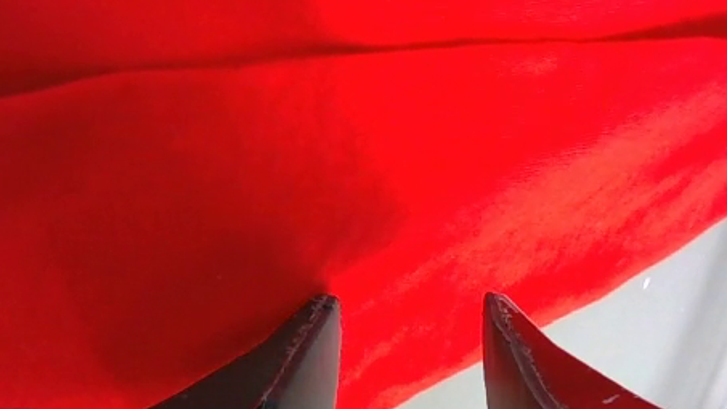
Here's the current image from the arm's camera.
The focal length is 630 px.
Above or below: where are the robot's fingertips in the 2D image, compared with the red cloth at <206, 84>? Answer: below
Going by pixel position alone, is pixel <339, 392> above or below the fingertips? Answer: below
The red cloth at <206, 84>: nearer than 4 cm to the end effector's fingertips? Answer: nope
